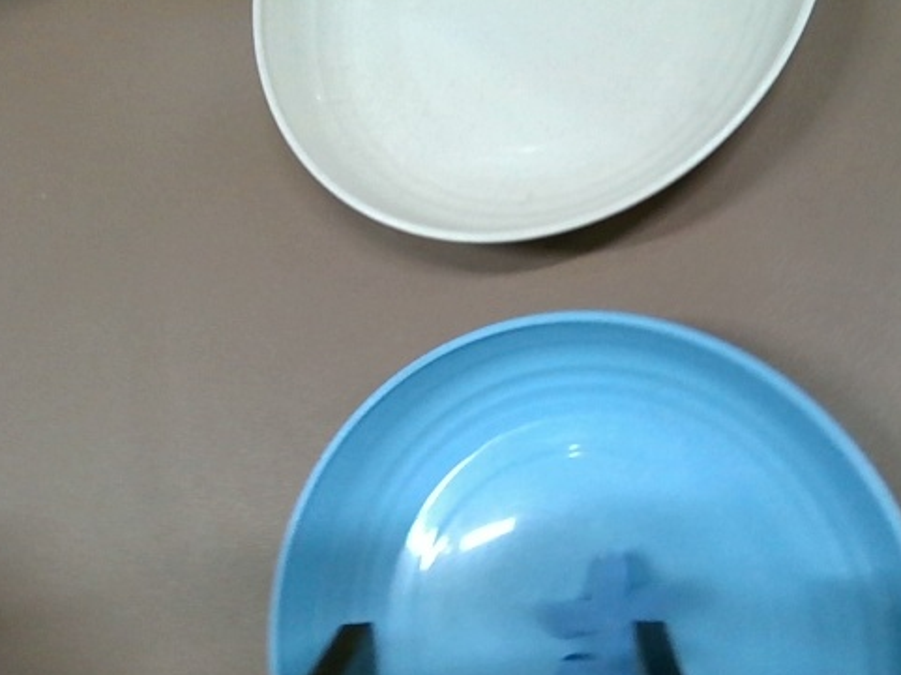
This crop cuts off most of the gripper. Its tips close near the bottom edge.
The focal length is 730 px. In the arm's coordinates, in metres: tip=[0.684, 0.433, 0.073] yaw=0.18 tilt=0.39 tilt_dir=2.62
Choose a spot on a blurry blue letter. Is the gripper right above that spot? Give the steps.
Blurry blue letter: pixel (594, 630)
Where the gripper would land: (581, 603)
Error right in the picture ≈ 0.004 m
Error up in the picture ≈ -0.009 m
Picture right, in the arm's axes = (cos(yaw), sin(yaw)) = (cos(0.18), sin(0.18)) = (0.984, 0.179)
Picture up, in the arm's axes = (-sin(yaw), cos(yaw)) = (-0.179, 0.984)
Move = error right × picture right + error up × picture up = 0.004 × (0.984, 0.179) + (-0.009) × (-0.179, 0.984) = (0.006, -0.008) m
Target = tip + move = (0.684, 0.433) + (0.006, -0.008) = (0.690, 0.425) m
Length of the move = √(0.006² + (-0.008)²) = 0.010 m
Lined up (within 0.02 m)? 0.010 < 0.02, so yes
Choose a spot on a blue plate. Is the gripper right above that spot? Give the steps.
Blue plate: pixel (358, 497)
Where the gripper would land: (581, 603)
Error right in the picture ≈ -0.073 m
Error up in the picture ≈ 0.034 m
Picture right, in the arm's axes = (cos(yaw), sin(yaw)) = (cos(0.18), sin(0.18)) = (0.984, 0.179)
Picture up, in the arm's axes = (-sin(yaw), cos(yaw)) = (-0.179, 0.984)
Move = error right × picture right + error up × picture up = -0.073 × (0.984, 0.179) + 0.034 × (-0.179, 0.984) = (-0.078, 0.020) m
Target = tip + move = (0.684, 0.433) + (-0.078, 0.020) = (0.606, 0.453) m
Length of the move = √((-0.078)² + 0.020²) = 0.081 m
Lined up (within 0.02 m)? 0.081 ≥ 0.02, so no
